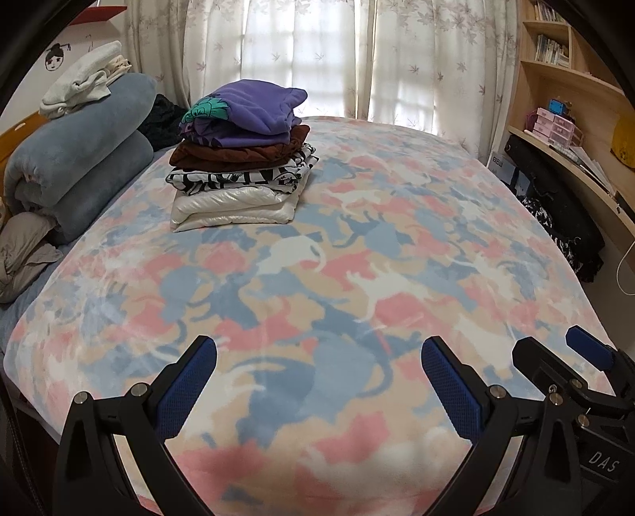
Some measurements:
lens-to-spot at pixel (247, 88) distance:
44 centimetres.
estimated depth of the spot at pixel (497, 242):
49 centimetres.
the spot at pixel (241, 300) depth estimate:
35 centimetres.
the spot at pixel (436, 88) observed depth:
98 centimetres.
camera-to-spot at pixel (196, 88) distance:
98 centimetres.
